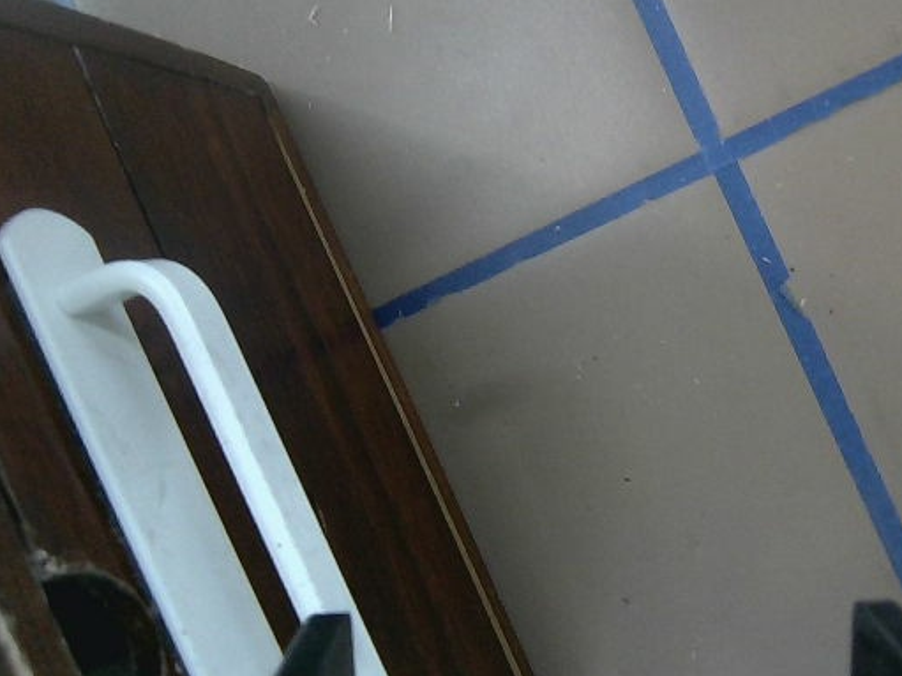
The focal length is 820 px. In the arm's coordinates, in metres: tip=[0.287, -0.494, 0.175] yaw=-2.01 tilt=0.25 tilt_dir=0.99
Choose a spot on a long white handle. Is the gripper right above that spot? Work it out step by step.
Long white handle: pixel (71, 293)
Where the gripper would land: (675, 442)
Offset right in the image ≈ -0.129 m
Offset up in the image ≈ 0.066 m
Image right, in the arm's axes = (cos(yaw), sin(yaw)) = (cos(-2.01), sin(-2.01)) = (-0.425, -0.905)
Image up, in the arm's axes = (-sin(yaw), cos(yaw)) = (0.905, -0.425)
Move = offset right · image right + offset up · image up = -0.129 · (-0.425, -0.905) + 0.066 · (0.905, -0.425) = (0.115, 0.089) m
New position = tip + move = (0.287, -0.494) + (0.115, 0.089) = (0.402, -0.405) m
Distance to move = √(0.115² + 0.089²) = 0.145 m
Lined up (within 0.02 m)? 0.145 ≥ 0.02, so no
